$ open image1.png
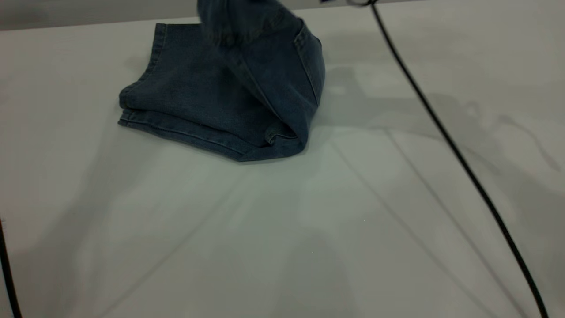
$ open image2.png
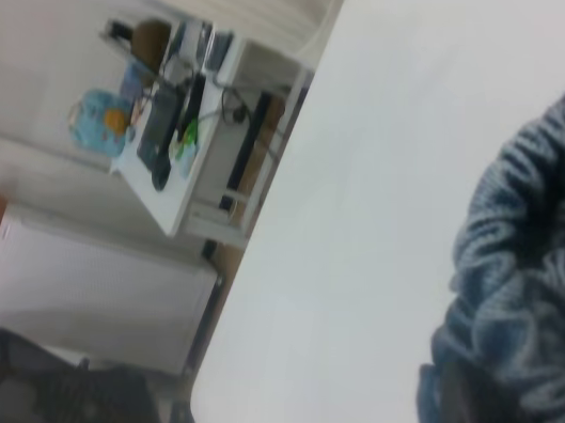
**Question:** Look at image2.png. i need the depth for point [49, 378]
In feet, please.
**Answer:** around 9 ft

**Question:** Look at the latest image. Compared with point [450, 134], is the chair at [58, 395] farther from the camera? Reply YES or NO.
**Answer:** YES

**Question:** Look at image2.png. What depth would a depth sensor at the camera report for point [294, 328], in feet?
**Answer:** around 2 ft

